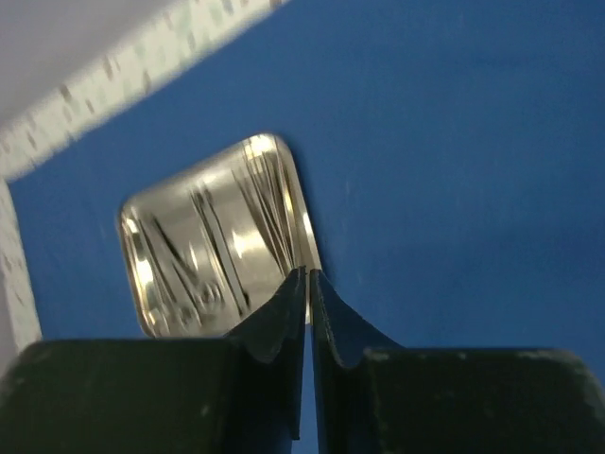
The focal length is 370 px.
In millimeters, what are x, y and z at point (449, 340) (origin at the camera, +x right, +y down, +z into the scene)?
(101, 78, 269)

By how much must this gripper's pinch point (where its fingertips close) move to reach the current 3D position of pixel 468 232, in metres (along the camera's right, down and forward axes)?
(0.112, -0.018, 0.110)

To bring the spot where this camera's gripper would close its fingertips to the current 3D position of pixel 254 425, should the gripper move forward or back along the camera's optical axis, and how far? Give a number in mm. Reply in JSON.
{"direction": "back", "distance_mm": 106}

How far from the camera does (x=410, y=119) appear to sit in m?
0.28

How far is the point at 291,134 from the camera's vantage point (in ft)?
1.07

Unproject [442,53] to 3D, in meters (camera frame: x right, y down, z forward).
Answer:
(0.095, -0.128, 0.263)

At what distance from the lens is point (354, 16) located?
11.56 inches

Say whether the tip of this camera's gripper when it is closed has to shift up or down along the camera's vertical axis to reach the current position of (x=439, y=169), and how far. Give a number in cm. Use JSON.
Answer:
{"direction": "up", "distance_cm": 6.3}

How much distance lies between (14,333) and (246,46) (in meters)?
0.62

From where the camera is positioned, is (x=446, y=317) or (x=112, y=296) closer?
(x=446, y=317)

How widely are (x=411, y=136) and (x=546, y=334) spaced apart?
0.533 feet

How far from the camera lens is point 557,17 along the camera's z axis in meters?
0.23

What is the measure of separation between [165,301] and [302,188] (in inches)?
8.46

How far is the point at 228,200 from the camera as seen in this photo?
36.4cm

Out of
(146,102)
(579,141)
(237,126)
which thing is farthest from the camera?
(146,102)

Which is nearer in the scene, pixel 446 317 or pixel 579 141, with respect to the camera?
pixel 579 141

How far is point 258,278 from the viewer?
1.151 feet

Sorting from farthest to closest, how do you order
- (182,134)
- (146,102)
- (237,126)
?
(146,102) → (182,134) → (237,126)

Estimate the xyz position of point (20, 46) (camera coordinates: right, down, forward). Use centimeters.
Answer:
(-30.3, -19.5, 38.5)

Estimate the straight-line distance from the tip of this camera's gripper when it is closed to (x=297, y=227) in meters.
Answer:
0.18

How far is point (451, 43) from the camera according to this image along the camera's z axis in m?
0.26

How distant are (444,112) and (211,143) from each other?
0.22m

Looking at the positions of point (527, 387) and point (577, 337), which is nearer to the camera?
point (527, 387)

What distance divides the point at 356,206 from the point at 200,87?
0.696 ft

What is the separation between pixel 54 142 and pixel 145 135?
0.683ft

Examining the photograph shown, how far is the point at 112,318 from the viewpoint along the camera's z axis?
1.554 ft

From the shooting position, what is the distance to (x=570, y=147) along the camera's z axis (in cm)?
22.9
